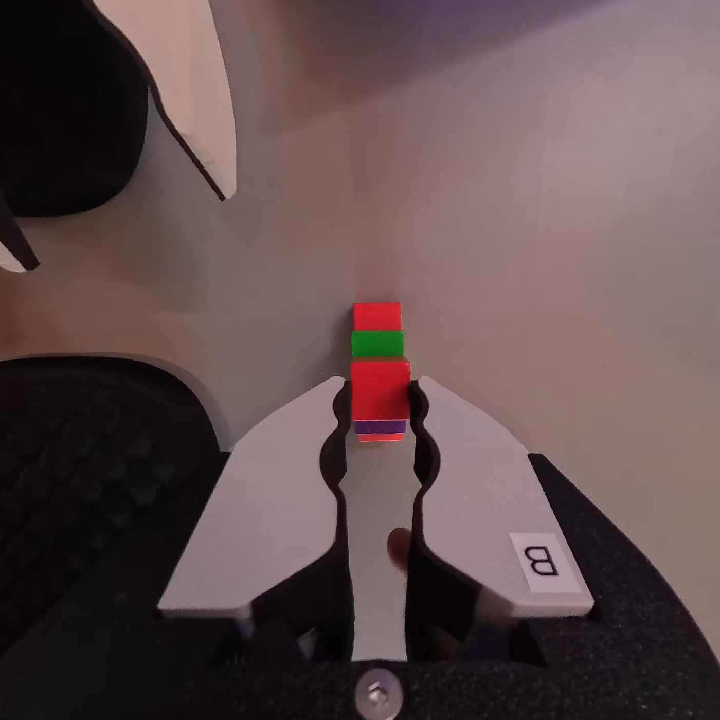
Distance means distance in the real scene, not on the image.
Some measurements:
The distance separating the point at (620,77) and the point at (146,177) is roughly 20.6 centimetres.
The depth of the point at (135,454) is 18.4 centimetres.
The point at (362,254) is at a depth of 19.5 centimetres.
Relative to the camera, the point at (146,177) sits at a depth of 19.4 centimetres.
